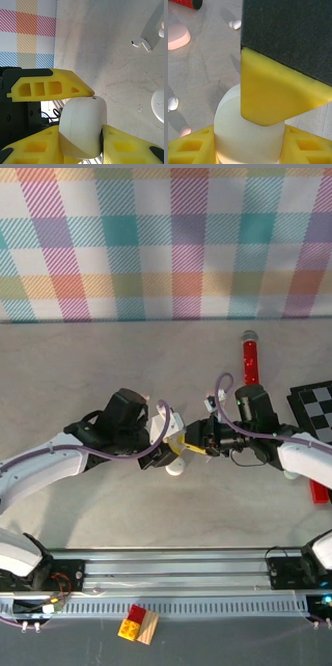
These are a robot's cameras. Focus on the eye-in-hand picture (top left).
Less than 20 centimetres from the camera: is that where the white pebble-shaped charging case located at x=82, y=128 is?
Yes.
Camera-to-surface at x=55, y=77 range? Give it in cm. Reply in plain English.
The depth of the surface at x=55, y=77 is 10.2 centimetres.
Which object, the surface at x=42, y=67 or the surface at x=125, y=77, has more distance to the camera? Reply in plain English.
Of the two, the surface at x=42, y=67 and the surface at x=125, y=77, the farther is the surface at x=42, y=67.
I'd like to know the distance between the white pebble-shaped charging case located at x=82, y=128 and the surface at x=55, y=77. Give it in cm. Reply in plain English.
The estimated distance from the surface at x=55, y=77 to the white pebble-shaped charging case located at x=82, y=128 is 4.3 centimetres.
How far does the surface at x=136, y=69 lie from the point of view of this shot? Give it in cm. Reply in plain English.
In this image, the depth of the surface at x=136, y=69 is roughly 21.8 centimetres.
